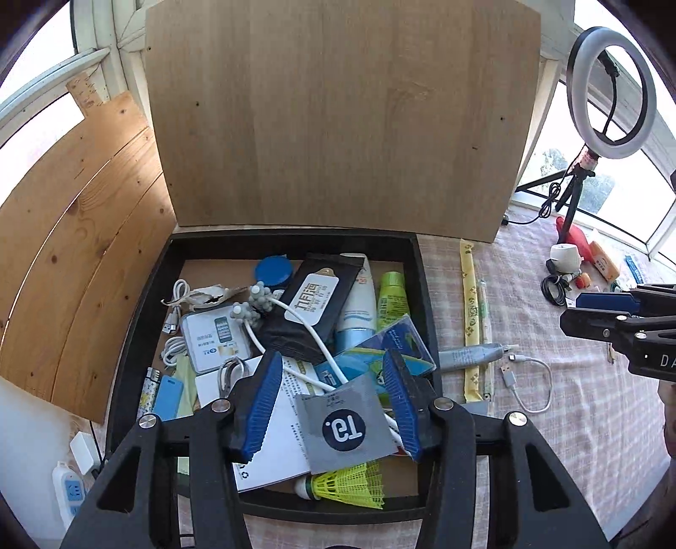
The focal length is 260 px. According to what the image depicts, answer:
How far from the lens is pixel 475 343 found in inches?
10.91

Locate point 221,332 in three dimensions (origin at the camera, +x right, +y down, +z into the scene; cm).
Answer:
(-11.9, 4.9, 25.3)

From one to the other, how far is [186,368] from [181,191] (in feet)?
0.92

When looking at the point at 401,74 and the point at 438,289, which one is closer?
the point at 401,74

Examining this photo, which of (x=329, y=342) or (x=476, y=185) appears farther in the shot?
(x=476, y=185)

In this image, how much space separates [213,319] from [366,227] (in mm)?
254

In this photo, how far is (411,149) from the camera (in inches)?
11.56

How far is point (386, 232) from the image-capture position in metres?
0.32

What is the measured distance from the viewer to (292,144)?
0.30 metres

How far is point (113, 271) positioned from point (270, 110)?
12.12 inches

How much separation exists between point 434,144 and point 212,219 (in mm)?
357

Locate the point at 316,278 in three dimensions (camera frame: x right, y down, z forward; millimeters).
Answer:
(-20, -9, 296)

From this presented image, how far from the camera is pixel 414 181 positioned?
0.33 metres

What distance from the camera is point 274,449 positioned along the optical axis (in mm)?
191

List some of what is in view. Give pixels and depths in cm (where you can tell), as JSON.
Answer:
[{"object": "white USB cable", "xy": [532, 380]}, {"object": "tall wooden board", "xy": [338, 118], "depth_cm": 27.4}, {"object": "black tray", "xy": [292, 245], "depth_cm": 33.2}, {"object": "yellow shuttlecock", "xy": [347, 486], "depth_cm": 16.4}, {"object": "ring light", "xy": [611, 93]}, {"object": "green tube", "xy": [391, 300], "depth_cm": 29.4}]

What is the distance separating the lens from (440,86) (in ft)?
0.74

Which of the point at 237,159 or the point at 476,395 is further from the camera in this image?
the point at 237,159

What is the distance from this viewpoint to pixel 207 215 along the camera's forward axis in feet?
1.26
